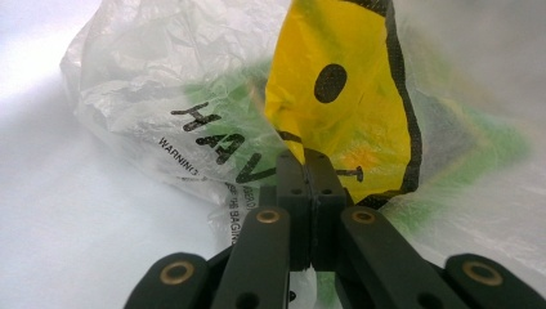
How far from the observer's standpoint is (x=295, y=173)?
0.089 metres

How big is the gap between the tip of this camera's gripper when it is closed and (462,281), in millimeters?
68

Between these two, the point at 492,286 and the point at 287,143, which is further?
the point at 287,143

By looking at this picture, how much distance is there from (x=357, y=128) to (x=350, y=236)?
55 millimetres

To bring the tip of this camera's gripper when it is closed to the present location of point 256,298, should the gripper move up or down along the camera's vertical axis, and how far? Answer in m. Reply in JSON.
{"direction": "down", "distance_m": 0.018}

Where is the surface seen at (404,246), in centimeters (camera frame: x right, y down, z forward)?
(2.9, 2.0, 6.0)

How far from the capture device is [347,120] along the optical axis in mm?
105

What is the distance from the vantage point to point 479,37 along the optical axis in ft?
0.694

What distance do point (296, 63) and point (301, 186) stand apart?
0.039m

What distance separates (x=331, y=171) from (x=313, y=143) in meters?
0.021

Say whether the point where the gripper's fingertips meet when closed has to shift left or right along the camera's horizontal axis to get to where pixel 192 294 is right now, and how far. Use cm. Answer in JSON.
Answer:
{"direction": "left", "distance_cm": 2.4}

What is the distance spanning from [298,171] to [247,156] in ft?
0.074

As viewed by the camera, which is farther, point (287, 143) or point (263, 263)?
point (287, 143)

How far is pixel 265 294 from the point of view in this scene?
0.050m

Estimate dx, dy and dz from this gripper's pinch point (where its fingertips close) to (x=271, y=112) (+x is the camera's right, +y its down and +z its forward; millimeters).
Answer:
(-10, -22, -18)

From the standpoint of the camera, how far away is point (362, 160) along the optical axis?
0.109 meters

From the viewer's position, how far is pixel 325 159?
9.6cm

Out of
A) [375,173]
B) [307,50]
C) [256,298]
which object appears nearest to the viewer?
[256,298]

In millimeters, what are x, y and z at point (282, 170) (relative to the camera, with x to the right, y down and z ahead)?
(3, 5, 90)

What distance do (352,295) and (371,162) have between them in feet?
0.178

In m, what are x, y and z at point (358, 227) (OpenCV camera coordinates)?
(0.020, 0.017, 0.066)

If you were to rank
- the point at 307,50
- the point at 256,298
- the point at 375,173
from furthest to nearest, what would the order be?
the point at 375,173 > the point at 307,50 > the point at 256,298

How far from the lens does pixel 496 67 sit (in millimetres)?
202

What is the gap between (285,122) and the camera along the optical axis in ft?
0.316

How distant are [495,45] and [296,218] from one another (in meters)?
0.232

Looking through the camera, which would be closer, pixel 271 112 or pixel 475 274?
pixel 475 274

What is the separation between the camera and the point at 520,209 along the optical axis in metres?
0.163
